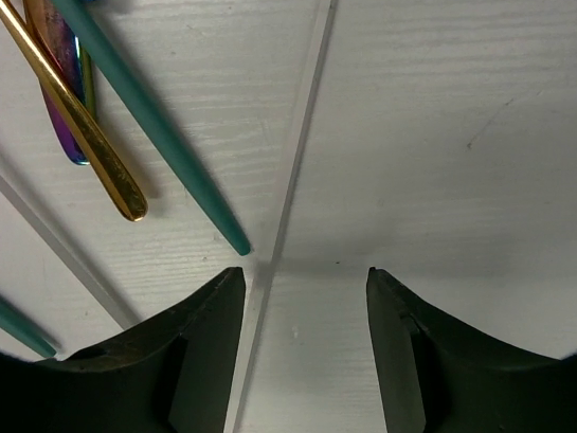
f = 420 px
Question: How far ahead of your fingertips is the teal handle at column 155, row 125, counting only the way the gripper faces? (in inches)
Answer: about 1.3 in

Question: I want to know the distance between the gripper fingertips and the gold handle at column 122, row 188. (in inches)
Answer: about 2.8 in

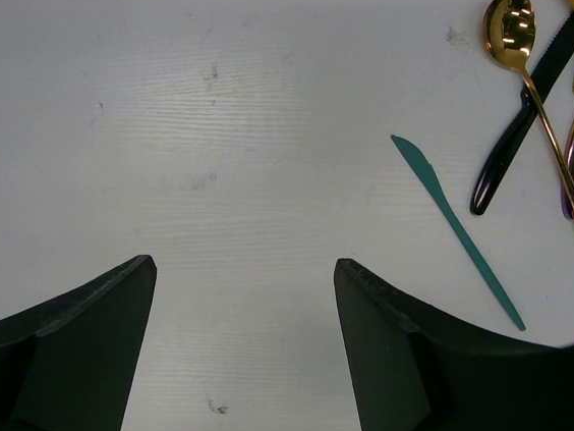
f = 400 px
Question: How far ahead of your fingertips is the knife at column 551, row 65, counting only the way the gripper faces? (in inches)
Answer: about 8.2 in

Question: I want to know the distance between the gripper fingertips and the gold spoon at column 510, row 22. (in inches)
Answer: about 11.4 in

